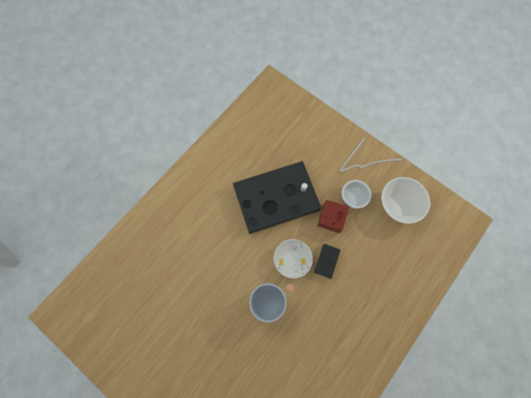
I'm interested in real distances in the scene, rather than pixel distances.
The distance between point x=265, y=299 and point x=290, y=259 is 126 mm.
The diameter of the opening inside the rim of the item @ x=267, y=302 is 85 mm.
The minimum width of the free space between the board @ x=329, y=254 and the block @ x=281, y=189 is 92 mm.
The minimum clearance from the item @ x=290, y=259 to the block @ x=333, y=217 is 66 mm.
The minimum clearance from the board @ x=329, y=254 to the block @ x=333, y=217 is 44 mm.
